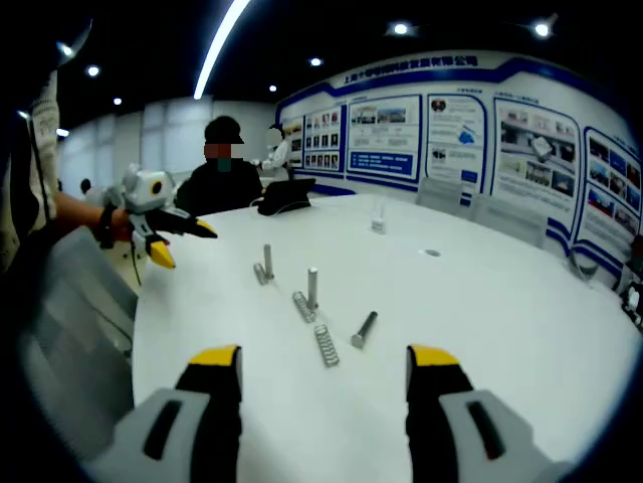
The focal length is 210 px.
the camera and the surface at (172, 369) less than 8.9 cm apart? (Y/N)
N
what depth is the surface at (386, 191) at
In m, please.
2.501
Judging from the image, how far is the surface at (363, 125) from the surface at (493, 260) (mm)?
2646
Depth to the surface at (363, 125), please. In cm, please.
246.7
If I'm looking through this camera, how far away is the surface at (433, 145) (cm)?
181.9
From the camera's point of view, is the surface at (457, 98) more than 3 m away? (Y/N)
N
